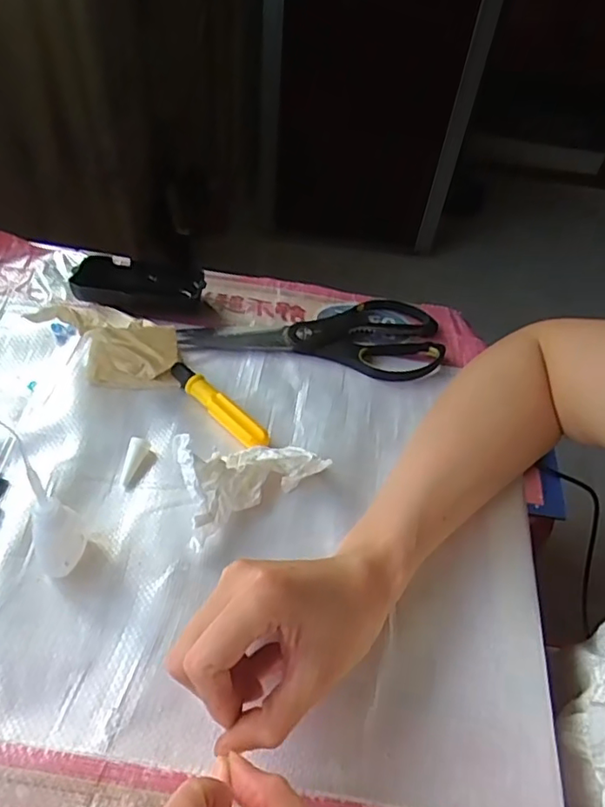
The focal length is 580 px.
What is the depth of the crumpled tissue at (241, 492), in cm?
39.0
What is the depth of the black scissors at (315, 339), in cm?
50.3
